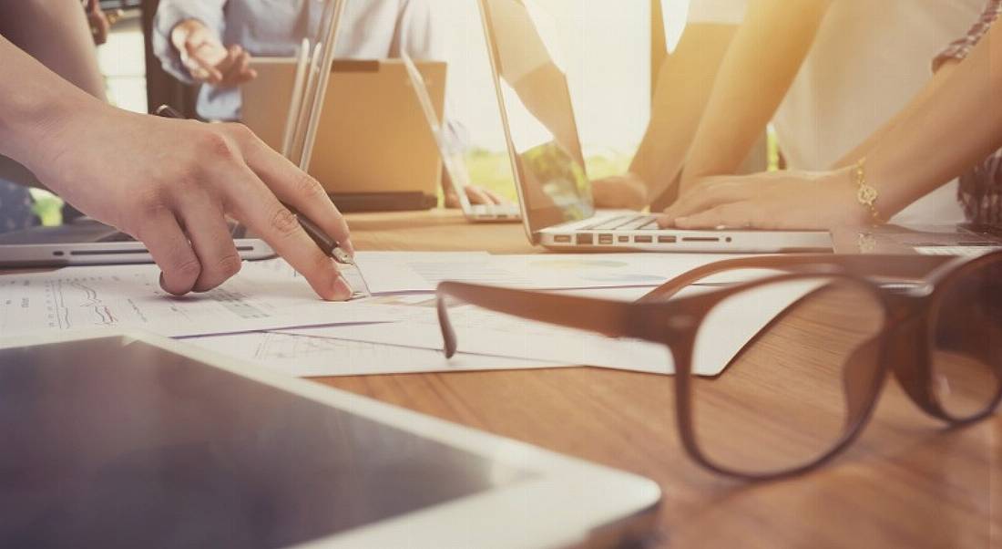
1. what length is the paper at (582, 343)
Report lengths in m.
0.272 metres.
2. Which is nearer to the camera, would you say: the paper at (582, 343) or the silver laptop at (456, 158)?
The paper.
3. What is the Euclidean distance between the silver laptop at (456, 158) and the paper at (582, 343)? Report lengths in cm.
107.2 centimetres.
